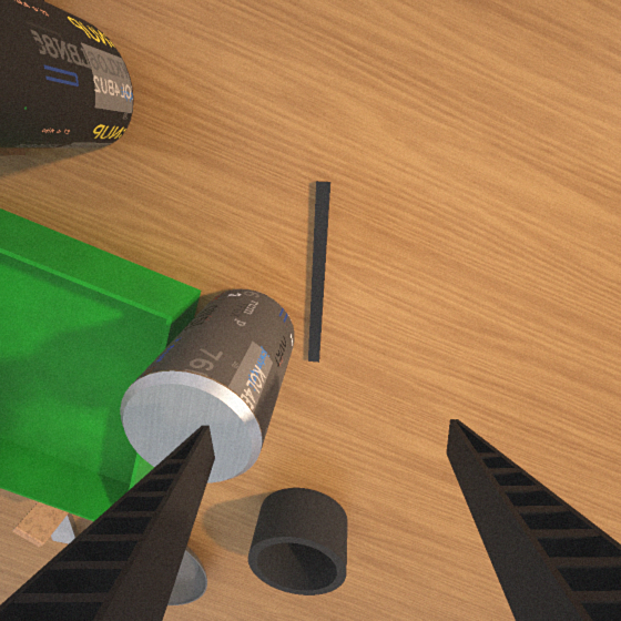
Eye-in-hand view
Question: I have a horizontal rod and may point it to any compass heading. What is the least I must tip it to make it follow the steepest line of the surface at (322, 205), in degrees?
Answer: 1

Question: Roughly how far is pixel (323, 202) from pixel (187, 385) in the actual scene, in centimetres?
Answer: 14

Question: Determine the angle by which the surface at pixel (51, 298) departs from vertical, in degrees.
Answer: 90

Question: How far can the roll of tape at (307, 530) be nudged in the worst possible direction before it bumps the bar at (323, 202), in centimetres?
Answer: 15

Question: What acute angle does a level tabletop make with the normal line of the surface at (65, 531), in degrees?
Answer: 89

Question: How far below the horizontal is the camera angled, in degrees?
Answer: 63

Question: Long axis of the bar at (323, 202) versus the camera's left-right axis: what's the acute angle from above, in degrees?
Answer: 88

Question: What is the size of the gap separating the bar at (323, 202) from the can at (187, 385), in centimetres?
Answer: 1

